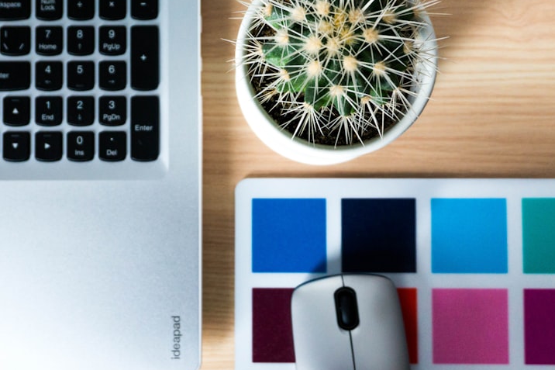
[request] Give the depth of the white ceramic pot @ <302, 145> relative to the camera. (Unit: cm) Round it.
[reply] 41 centimetres
